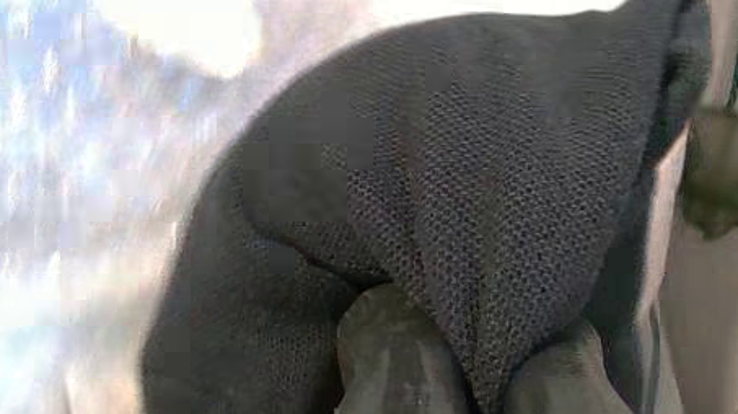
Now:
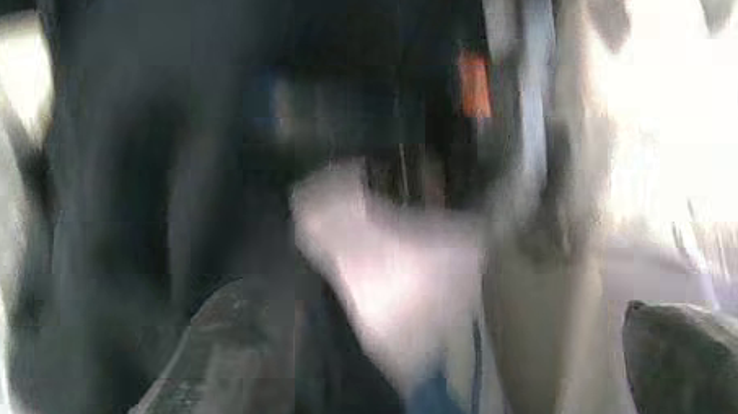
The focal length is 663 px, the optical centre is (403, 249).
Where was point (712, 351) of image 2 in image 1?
on the gripper
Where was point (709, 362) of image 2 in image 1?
on the gripper
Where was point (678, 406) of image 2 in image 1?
on the gripper
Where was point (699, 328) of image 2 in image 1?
on the gripper
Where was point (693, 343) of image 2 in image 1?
on the gripper
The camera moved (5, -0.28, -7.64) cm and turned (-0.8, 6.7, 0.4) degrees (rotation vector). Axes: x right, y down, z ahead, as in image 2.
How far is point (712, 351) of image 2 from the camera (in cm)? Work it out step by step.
In image 1: it moves with the camera, so can't triangulate
Depth by eye ≈ 7.8 cm
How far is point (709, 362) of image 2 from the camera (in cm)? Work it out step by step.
In image 1: it moves with the camera, so can't triangulate
Depth by eye ≈ 7.8 cm
